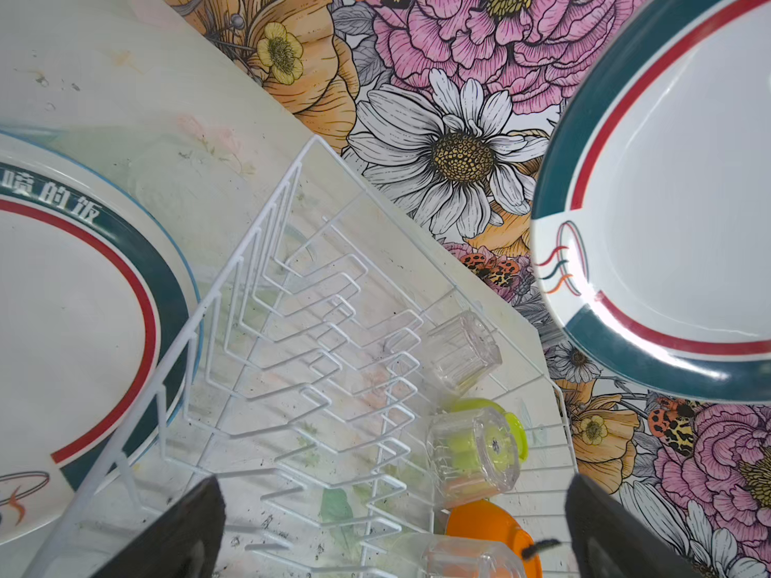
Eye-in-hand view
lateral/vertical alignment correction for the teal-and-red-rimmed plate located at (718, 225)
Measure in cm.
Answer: 16 centimeters to the right / 4 centimeters up
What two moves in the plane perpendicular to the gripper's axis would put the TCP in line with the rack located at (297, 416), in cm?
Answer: 9 centimeters to the left / 14 centimeters down
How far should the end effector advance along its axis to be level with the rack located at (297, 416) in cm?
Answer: approximately 17 centimeters
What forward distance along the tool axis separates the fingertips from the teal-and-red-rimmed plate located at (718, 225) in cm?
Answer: approximately 10 centimeters
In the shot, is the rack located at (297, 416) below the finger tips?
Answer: no
